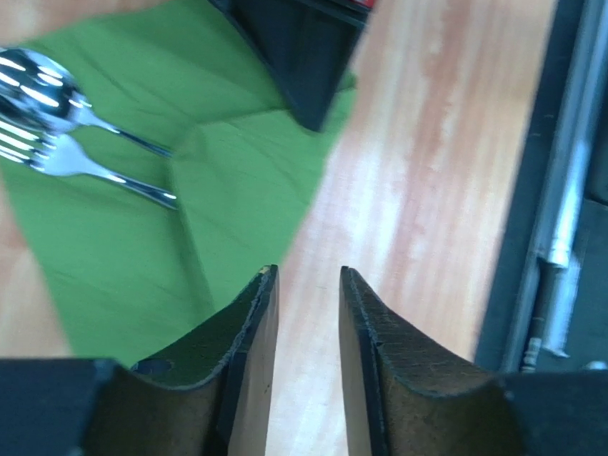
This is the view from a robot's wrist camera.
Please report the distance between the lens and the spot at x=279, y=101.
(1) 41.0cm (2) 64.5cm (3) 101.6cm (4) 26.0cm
4
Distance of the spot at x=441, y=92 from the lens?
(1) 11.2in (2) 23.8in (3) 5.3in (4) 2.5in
1
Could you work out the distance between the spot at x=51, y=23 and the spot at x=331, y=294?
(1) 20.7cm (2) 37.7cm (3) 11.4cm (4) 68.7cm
1
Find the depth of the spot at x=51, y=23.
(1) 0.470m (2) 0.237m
2
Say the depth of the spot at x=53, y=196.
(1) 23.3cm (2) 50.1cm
1
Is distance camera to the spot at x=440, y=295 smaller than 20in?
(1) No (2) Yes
2
